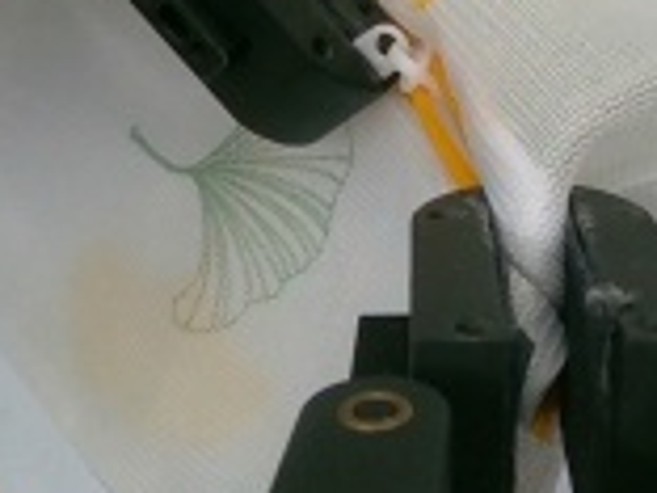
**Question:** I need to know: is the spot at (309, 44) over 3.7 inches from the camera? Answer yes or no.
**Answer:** yes

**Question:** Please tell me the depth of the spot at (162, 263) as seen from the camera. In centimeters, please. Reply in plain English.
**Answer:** Measured from the camera, the spot at (162, 263) is 19.8 centimeters away.

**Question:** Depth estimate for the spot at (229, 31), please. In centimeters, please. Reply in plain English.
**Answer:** Looking through the camera, the spot at (229, 31) is about 13.6 centimeters away.

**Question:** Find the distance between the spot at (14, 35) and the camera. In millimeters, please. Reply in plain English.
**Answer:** The spot at (14, 35) has a depth from the camera of 239 millimeters.

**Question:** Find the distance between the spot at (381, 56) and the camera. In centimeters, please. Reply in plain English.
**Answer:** The distance between the lens and the spot at (381, 56) is 12.6 centimeters.

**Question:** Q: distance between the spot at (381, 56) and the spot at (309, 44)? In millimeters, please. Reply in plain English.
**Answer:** The spot at (309, 44) lies at a distance from the spot at (381, 56) of about 11 millimeters.

